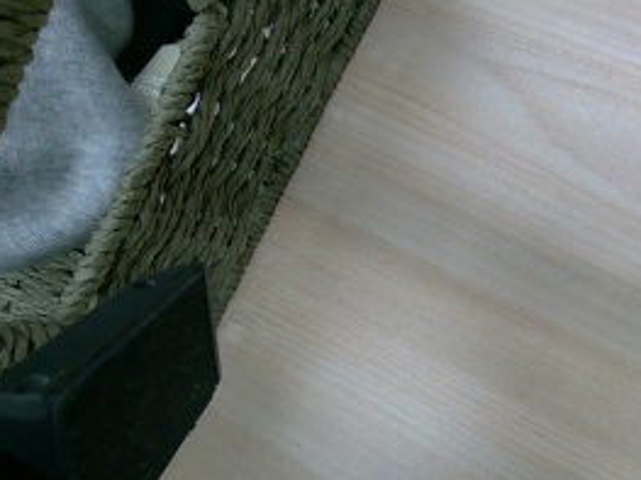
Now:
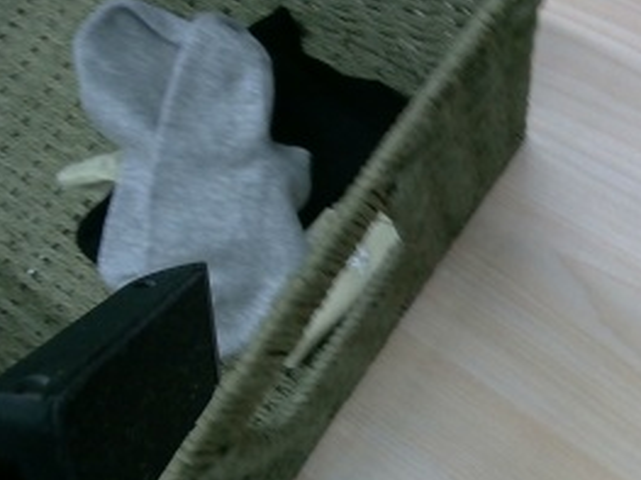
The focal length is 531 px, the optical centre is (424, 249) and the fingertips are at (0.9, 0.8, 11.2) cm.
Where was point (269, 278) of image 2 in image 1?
[85, 144]
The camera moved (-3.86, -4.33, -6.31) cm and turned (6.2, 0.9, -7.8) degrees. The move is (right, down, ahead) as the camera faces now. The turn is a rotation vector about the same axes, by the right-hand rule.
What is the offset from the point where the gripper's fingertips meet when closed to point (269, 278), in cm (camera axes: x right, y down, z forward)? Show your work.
Same point in image 1: (85, 144)
Lens distortion: small
Without the rotation = (85, 144) rotated by (-6.2, -0.9, 7.8) degrees = (93, 157)
Shift in x = 93 - 269 = -176 px
Pixels from centre = 93 - 424 = -331 px
Depth = (focal length * move right - pixels from centre * move ahead) / shift = (531 * (-3.86) - (-331) * (-6.31)) / (-176) = (-2049.66 - 2088.61) / (-176) = -4138.27 / (-176) = 23.5 cm
Right of the camera = (x - centre x) * depth / focal length = (269 - 424) * 23.5 / 531 = -6.9 cm
Down from the camera = (y - centre y) * depth / focal length = (278 - 249) * 23.5 / 531 = 1.3 cm
From the fingertips = (right, down, depth) - fingertips = (-6.9, 1.3, 23.5) - (0.9, 0.8, 11.2) = (-7.8, 0.5, 12.3) cm
Between the fingers? no
